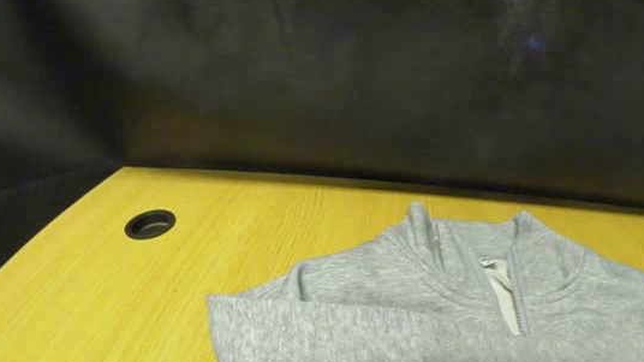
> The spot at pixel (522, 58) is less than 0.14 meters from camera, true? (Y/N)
N.
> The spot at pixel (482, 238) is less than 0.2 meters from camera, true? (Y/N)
N.
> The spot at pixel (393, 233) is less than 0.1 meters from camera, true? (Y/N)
N.
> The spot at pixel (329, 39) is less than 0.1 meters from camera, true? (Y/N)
N.
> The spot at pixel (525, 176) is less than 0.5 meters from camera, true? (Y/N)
Y.
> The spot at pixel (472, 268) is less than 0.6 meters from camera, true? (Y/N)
Y.
